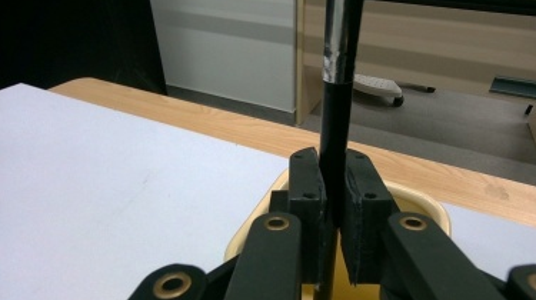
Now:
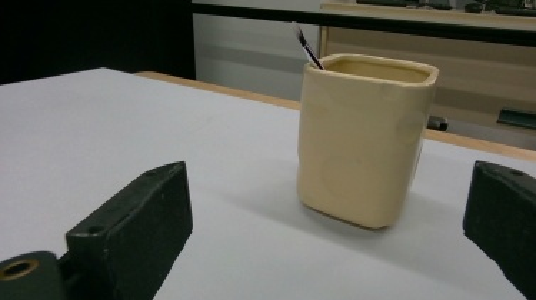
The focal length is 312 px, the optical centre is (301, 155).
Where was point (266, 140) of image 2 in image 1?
[212, 223]
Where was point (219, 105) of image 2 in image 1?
[159, 148]
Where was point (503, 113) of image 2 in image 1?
[496, 82]
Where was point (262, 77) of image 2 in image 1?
[234, 47]
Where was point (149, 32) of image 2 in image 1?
[96, 2]
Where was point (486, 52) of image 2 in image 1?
[481, 14]
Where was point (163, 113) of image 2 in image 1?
[82, 174]
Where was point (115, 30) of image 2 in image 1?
[51, 4]
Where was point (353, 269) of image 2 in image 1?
out of view
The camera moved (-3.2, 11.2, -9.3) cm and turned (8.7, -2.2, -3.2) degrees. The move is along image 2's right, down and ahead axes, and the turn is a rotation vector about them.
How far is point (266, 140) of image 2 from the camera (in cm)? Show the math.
Match in image 1: (212, 223)
Lens distortion: small
Corrected for the turn = (212, 223) rotated by (-8.7, 2.2, 3.2) degrees = (216, 269)
Parallax in y = 269 - 140 = 129 px
Pixels from centre = 269 - 155 = 114 px
Depth = (focal length * move down - pixels from centre * move ahead) / parallax = (312 * 11.2 - 114 * (-9.3)) / 129 = (3494.4 - (-1060.2)) / 129 = 4554.6 / 129 = 35.3 cm
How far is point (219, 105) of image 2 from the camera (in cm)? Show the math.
Match in image 1: (159, 148)
Lens distortion: small
Corrected for the turn = (159, 148) rotated by (-8.7, 2.2, 3.2) degrees = (172, 188)
Parallax in y = 188 - 105 = 83 px
Pixels from centre = 188 - 155 = 33 px
Depth = (focal length * move down - pixels from centre * move ahead) / parallax = (312 * 11.2 - 33 * (-9.3)) / 83 = (3494.4 - (-306.9)) / 83 = 3801.3 / 83 = 45.8 cm
